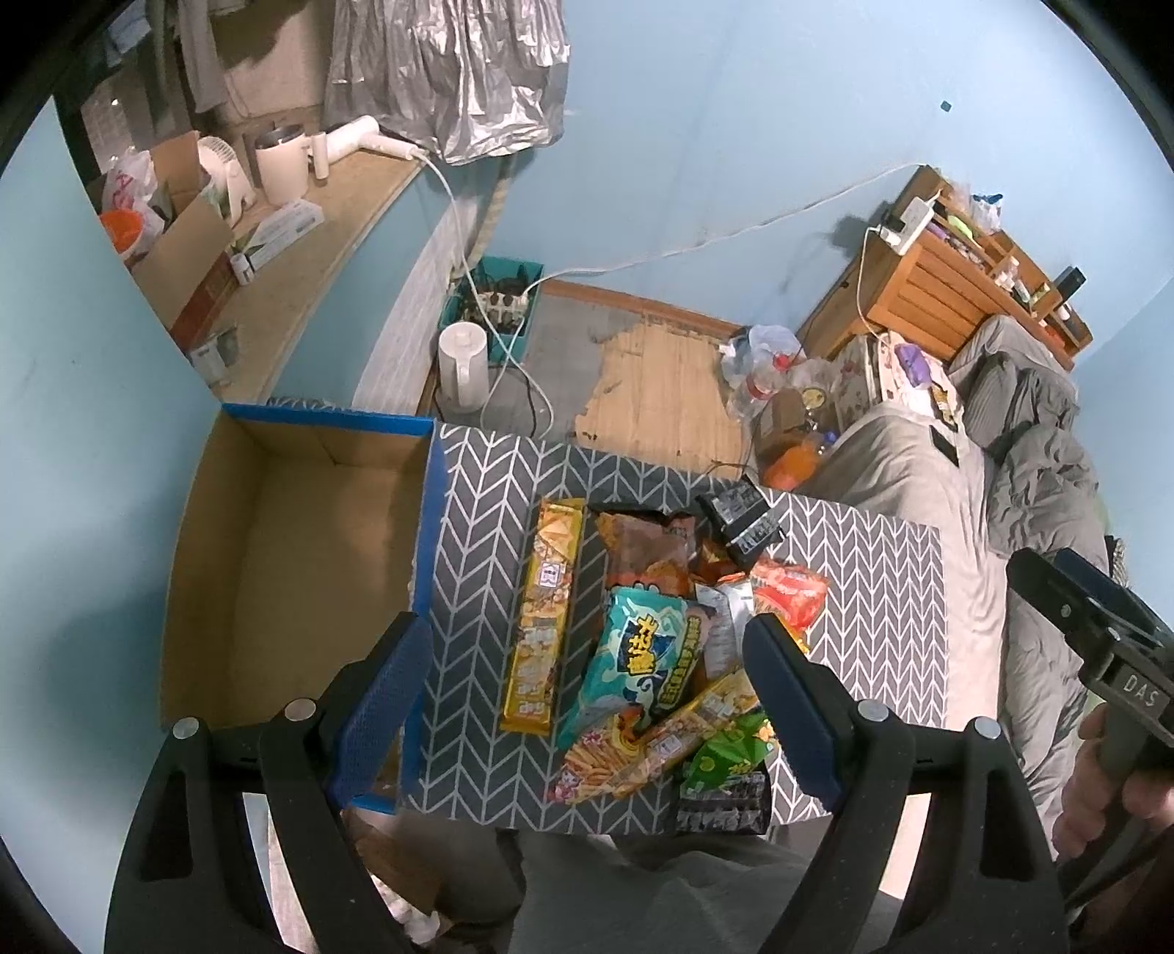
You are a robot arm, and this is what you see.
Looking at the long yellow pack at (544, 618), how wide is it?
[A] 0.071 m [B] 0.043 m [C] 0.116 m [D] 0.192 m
B
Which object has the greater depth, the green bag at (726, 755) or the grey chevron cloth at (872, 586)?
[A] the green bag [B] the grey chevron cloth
B
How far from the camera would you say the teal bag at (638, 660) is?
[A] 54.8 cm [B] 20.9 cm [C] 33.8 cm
C
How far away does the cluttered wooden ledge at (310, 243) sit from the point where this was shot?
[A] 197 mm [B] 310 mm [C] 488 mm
C
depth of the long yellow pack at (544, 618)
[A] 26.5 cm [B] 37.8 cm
B
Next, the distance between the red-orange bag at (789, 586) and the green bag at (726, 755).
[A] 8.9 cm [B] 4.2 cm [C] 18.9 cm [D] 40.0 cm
C
